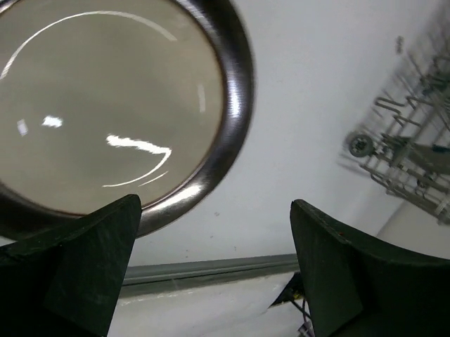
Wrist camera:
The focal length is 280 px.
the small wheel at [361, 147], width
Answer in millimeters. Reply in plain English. For the small wheel at [361, 147], the width is 34 mm.
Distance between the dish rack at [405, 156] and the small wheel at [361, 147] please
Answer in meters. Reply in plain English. From the dish rack at [405, 156] to the small wheel at [361, 147] it is 0.058 m.
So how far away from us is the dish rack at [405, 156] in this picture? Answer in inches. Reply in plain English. Measured from the camera, the dish rack at [405, 156] is 14.6 in away.
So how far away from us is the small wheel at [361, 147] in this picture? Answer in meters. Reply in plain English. The range from the camera to the small wheel at [361, 147] is 0.410 m.
